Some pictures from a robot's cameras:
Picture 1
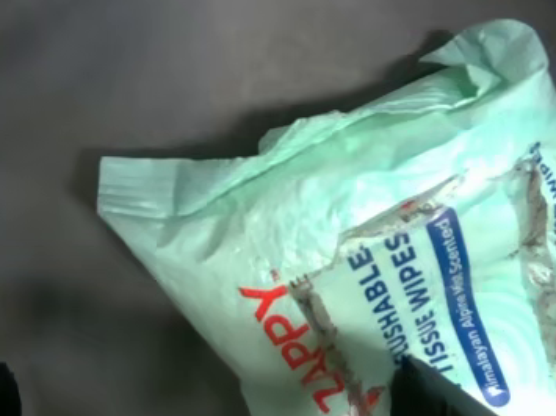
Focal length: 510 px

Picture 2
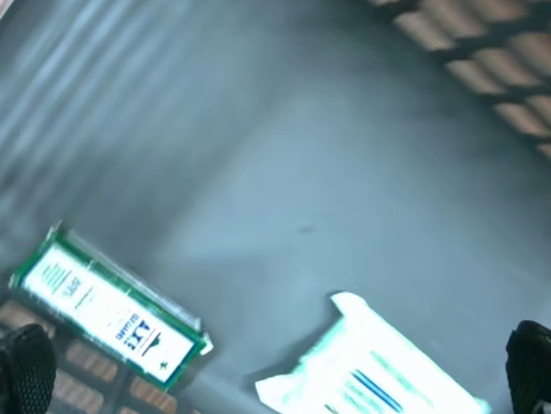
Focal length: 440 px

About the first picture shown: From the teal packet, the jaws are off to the left as seen in the photo.
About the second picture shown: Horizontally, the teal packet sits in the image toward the left.
